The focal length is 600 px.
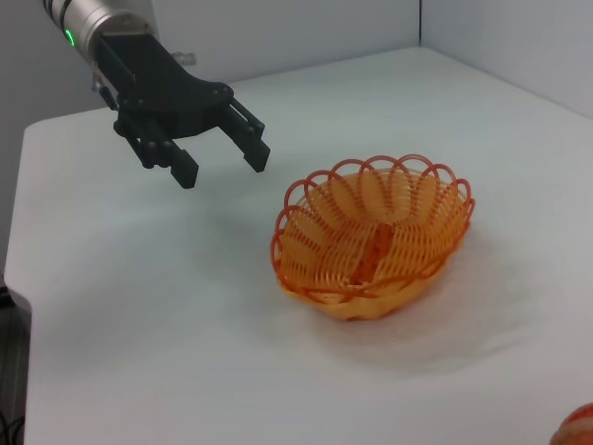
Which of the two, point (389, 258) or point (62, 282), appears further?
point (62, 282)

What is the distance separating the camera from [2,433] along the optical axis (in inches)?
44.29

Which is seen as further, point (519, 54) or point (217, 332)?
point (519, 54)

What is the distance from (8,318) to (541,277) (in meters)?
1.368

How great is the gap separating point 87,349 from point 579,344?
0.309 meters

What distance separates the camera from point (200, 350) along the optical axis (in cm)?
38.6

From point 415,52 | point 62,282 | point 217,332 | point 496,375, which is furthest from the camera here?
point 415,52

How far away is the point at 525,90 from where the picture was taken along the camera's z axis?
0.710 meters

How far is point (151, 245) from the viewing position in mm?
505

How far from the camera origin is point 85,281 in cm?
46.8

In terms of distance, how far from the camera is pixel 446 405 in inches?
12.88

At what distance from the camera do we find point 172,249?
19.51 inches

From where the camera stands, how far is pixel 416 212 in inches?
17.56

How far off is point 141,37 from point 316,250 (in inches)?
7.92

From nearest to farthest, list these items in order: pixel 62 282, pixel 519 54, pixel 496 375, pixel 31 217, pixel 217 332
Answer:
pixel 496 375
pixel 217 332
pixel 62 282
pixel 31 217
pixel 519 54

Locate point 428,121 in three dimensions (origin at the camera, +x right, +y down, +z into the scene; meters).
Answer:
(0.148, -0.113, 0.668)

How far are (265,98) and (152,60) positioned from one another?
14.92 inches

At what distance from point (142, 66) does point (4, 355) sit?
1148 millimetres

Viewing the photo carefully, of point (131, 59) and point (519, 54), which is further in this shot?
point (519, 54)

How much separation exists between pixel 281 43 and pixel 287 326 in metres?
0.562

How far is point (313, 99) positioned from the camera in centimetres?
77.5

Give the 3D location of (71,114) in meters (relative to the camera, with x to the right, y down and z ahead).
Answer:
(-0.306, -0.147, 0.823)

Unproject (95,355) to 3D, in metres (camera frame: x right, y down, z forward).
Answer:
(-0.131, 0.087, 0.393)
